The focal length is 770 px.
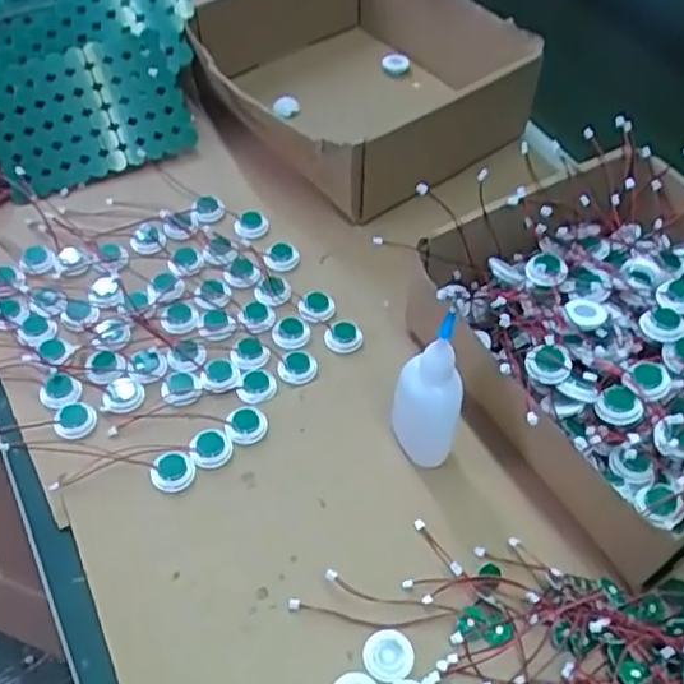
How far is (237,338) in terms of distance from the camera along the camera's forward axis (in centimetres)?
46.8

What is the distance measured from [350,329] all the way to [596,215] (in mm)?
169

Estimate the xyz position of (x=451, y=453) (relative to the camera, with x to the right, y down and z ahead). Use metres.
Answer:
(0.059, 0.061, 0.419)

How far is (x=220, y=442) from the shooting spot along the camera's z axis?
42.0 cm

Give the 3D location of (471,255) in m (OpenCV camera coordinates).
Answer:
(0.076, -0.051, 0.458)

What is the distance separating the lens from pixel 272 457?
0.421 m

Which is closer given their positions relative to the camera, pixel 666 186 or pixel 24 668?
pixel 666 186

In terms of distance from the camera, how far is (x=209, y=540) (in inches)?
15.38

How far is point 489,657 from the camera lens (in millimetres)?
356

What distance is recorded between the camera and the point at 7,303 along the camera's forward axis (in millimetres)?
468

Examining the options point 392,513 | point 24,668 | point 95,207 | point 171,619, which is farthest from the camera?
point 24,668

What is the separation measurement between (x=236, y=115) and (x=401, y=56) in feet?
0.564

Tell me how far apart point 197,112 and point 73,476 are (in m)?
0.329

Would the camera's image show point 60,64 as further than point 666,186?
Yes

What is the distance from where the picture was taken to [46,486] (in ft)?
1.288

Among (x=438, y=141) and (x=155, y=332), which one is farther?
(x=438, y=141)

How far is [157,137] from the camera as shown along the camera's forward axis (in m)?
0.570

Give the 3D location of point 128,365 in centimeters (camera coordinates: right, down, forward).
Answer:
(-12.5, 1.4, 45.0)

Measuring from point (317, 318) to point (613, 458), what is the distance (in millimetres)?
192

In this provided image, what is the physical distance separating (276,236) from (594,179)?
0.676ft

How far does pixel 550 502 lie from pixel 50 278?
333mm

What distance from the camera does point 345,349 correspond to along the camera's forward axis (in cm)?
47.1

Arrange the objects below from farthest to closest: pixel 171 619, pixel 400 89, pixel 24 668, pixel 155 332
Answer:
pixel 24 668 > pixel 400 89 > pixel 155 332 > pixel 171 619
